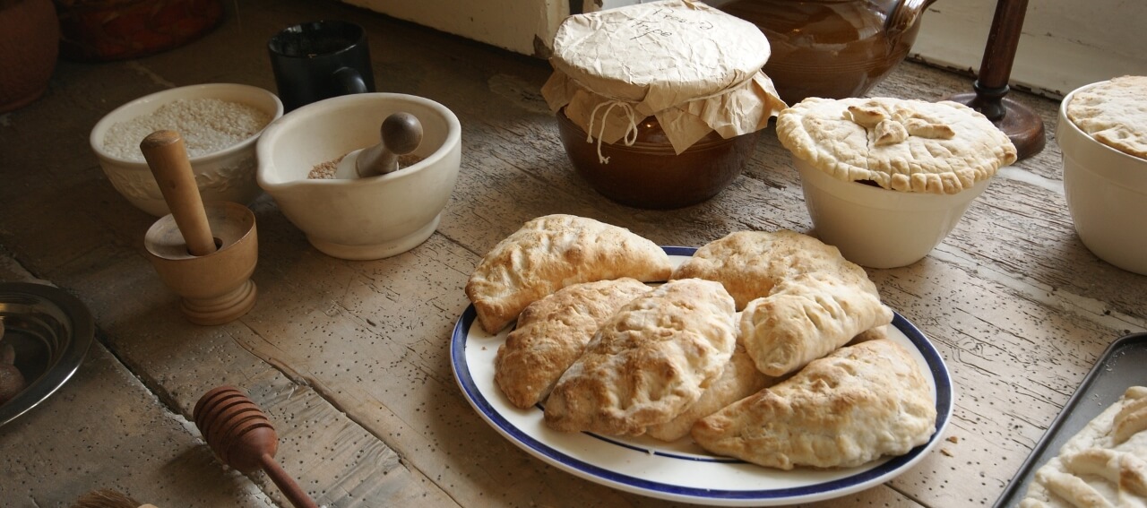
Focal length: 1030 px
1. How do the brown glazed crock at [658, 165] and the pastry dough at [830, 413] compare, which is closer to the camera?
the pastry dough
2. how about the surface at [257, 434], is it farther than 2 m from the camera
no
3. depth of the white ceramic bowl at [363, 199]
79.0 cm
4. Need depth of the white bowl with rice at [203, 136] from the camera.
88.7 cm
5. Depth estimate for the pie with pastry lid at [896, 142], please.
76.6 cm
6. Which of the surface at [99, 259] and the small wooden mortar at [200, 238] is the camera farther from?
the surface at [99, 259]
